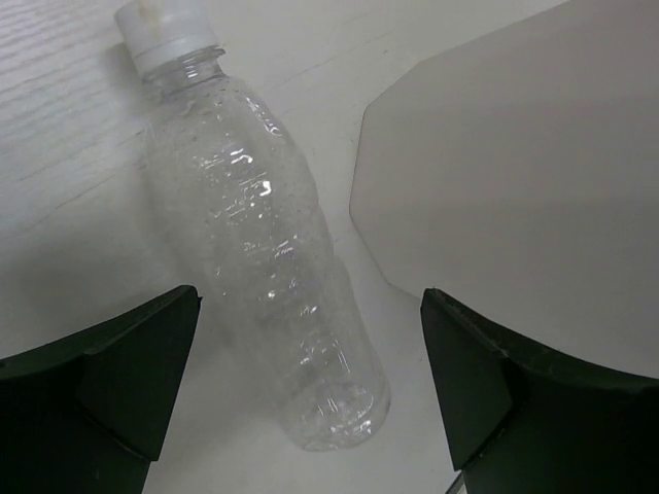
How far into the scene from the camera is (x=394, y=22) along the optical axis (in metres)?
0.237

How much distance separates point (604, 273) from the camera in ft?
0.441

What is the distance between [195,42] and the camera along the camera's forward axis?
13.5cm

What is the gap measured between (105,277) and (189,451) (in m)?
0.103

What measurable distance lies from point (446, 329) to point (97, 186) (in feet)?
0.467

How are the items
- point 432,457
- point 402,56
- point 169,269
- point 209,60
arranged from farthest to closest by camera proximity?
point 432,457 → point 402,56 → point 169,269 → point 209,60

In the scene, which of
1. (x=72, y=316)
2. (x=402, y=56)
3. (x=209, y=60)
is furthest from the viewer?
(x=402, y=56)

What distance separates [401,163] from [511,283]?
0.265 ft

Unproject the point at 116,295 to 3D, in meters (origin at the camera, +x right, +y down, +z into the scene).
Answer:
(-0.088, 0.019, 0.173)

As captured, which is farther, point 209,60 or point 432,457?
point 432,457

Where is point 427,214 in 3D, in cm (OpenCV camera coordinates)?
(5.3, -1.8, 20.1)

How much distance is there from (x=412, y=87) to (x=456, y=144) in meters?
0.058

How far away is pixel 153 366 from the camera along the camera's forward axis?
114mm

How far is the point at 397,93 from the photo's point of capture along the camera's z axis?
8.93 inches

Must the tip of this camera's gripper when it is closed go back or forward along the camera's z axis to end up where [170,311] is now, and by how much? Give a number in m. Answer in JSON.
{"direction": "back", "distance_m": 0.024}

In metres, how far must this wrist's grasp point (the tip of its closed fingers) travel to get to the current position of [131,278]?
0.082

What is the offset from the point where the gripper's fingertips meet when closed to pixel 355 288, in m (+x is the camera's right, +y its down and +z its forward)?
(0.027, 0.007, 0.109)

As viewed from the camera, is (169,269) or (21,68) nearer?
(21,68)

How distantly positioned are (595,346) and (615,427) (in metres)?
0.122

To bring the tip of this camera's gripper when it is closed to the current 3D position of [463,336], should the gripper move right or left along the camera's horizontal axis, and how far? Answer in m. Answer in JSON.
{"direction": "right", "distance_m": 0.042}

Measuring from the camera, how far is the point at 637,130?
0.394 ft

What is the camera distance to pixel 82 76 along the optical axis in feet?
0.497

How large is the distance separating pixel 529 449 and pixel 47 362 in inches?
3.60

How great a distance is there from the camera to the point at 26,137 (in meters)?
0.145

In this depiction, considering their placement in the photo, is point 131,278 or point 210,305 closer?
point 131,278

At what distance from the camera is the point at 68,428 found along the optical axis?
0.250ft

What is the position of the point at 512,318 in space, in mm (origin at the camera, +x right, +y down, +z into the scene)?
(87, 31, 183)
